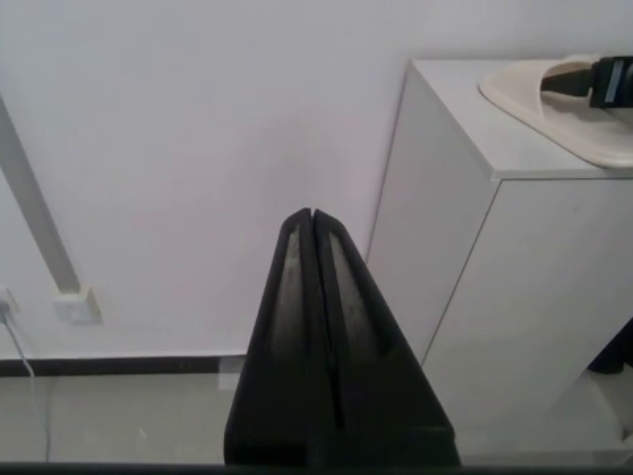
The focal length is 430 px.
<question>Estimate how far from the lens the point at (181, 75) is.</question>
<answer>61.5 centimeters</answer>
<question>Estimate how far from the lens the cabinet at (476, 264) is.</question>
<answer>50.4 centimeters</answer>
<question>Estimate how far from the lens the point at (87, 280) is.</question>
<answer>85.7 centimeters</answer>
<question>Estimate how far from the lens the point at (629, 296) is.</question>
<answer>57.6 centimeters</answer>
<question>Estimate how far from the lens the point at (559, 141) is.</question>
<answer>46.1 centimeters</answer>
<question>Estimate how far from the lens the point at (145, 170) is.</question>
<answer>70.6 centimeters</answer>
